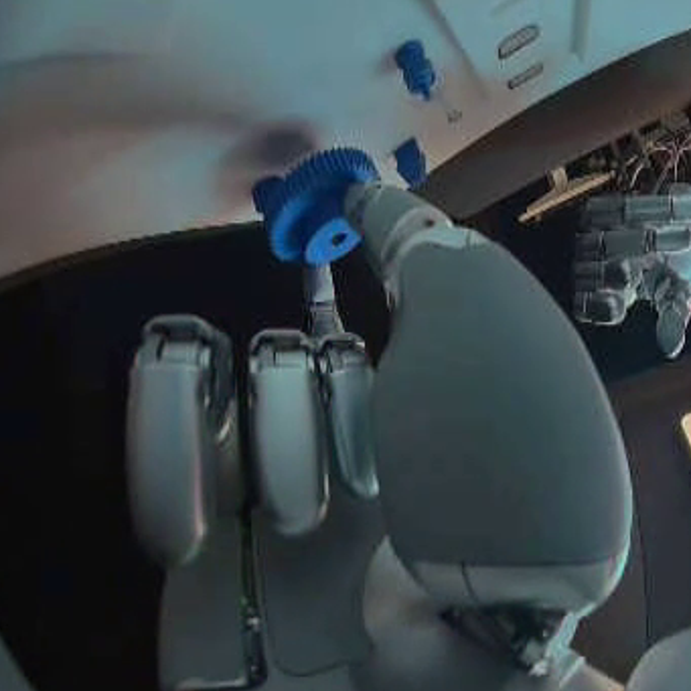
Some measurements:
Question: How far off is the spot at (290, 98) from whoever took this picture? Give it in inches.
Answer: 3.7 in

Question: How much distance lies between the spot at (167, 223) and the spot at (290, 98), point to point? Give it in inches.
Answer: 3.7 in

Question: Is the spot at (167, 223) further back in the scene than the spot at (329, 112)?
Answer: yes

Question: Determine the distance from the spot at (384, 112) to the spot at (329, 112). Give it in inches.
Answer: 1.4 in

Question: Work out how far the spot at (564, 53) is from the spot at (359, 39). Give it in inches.
Answer: 5.2 in

Question: Depth reading at the spot at (339, 49)? Give it in inches.
Answer: 3.0 in

Question: Estimate depth: the spot at (384, 112). Give it in inches.
Answer: 4.9 in

Question: Please tell me the depth of the spot at (359, 39) as seen from the camera. Give it in inches.
Answer: 2.9 in

